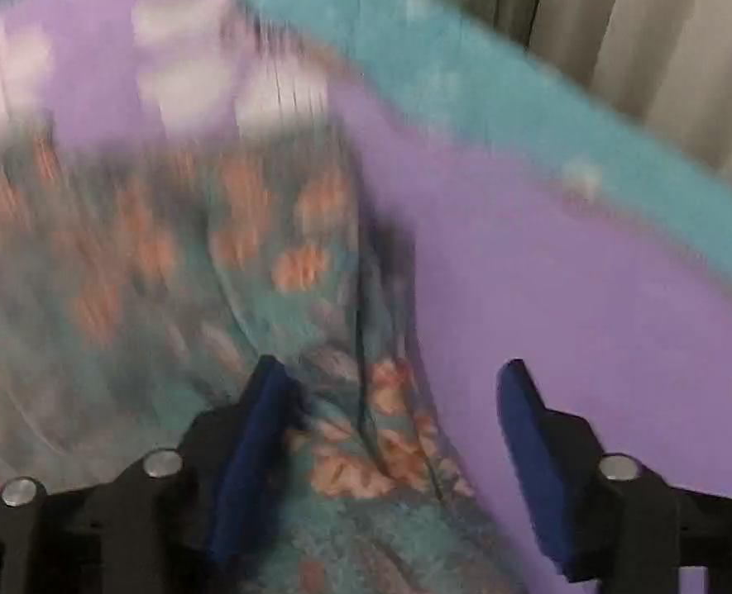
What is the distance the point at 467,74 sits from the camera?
28.6 cm

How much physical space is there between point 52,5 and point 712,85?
69.4 centimetres

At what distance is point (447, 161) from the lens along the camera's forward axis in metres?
0.218

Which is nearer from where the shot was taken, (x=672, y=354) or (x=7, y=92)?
(x=672, y=354)

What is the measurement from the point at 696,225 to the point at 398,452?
163 millimetres

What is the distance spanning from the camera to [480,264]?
0.573 ft

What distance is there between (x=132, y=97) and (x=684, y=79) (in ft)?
1.824

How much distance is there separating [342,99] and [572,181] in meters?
0.132

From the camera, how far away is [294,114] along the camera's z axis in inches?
10.01

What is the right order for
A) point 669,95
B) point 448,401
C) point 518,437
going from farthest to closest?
1. point 669,95
2. point 448,401
3. point 518,437

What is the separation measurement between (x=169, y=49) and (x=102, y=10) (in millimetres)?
116

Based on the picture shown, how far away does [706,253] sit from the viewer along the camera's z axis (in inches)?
6.83

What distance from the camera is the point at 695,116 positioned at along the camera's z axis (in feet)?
1.522

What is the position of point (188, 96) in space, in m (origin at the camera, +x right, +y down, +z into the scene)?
(-0.108, -0.118, 0.276)

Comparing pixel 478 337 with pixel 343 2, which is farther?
pixel 343 2

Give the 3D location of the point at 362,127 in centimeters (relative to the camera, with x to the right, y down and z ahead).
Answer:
(-0.2, -8.3, 24.1)

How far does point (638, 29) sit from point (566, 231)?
47.3 centimetres

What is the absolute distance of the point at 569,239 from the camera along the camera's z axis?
0.179 metres

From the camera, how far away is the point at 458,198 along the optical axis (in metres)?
0.198

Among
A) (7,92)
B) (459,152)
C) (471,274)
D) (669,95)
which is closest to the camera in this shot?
(471,274)

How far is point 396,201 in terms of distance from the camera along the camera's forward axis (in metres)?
0.199

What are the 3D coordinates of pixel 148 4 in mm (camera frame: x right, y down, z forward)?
(-180, -230, 334)
